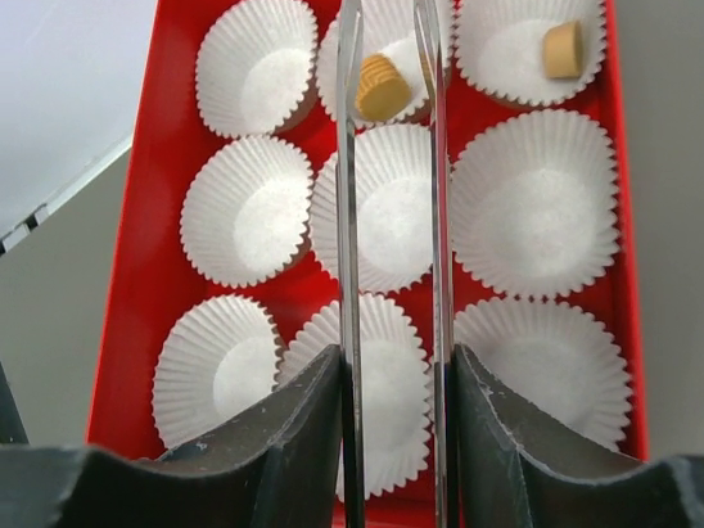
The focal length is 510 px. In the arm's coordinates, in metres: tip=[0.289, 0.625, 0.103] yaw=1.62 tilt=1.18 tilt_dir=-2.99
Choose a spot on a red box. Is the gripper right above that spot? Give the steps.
Red box: pixel (156, 284)
Going straight down, the gripper lands at: (445, 385)
Gap right in the image ≈ -0.123 m
Gap up in the image ≈ 0.042 m
Image right, in the arm's axes = (cos(yaw), sin(yaw)) = (cos(1.62), sin(1.62)) = (-0.049, 0.999)
Image up, in the arm's axes = (-sin(yaw), cos(yaw)) = (-0.999, -0.049)
Move = gap right × image right + gap up × image up = -0.123 × (-0.049, 0.999) + 0.042 × (-0.999, -0.049) = (-0.036, -0.125) m
Goal = tip + move = (0.289, 0.625) + (-0.036, -0.125) = (0.253, 0.500) m
Distance to move = √((-0.036)² + (-0.125)²) = 0.130 m
Lined up (within 0.02 m)? 0.130 ≥ 0.02, so no
